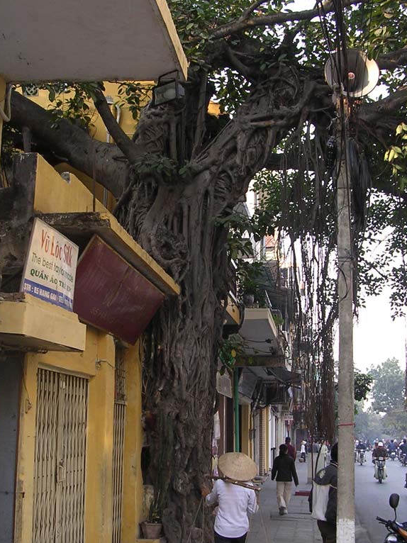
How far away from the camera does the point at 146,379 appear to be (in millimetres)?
9549

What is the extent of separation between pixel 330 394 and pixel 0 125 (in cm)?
428

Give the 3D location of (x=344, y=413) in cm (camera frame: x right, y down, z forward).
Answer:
(131, 132, 653)

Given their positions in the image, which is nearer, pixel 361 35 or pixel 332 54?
pixel 332 54

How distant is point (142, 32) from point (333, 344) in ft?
11.9

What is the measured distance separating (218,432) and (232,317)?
2.69 meters

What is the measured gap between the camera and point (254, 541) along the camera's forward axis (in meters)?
10.9

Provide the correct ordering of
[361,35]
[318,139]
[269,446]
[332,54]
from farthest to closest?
1. [269,446]
2. [361,35]
3. [318,139]
4. [332,54]

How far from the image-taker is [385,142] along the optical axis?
35.4ft

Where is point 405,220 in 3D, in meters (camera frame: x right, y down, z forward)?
(4.06, -1.02, 14.12)

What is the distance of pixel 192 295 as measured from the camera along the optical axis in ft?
31.5

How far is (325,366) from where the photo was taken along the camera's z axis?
727cm

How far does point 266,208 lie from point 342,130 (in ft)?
22.7

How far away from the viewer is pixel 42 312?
5477 millimetres

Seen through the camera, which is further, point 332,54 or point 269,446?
point 269,446

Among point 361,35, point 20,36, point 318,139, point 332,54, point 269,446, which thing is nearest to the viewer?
point 20,36

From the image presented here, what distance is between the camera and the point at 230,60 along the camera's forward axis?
1091cm

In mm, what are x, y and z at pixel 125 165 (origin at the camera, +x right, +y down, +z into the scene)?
(-1142, -1560, 10501)

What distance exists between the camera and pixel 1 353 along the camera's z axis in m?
6.08

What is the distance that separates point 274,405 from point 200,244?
26303 millimetres

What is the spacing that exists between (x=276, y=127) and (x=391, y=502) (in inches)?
217

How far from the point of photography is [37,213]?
6.37 metres

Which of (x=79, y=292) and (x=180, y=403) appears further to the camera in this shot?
(x=180, y=403)
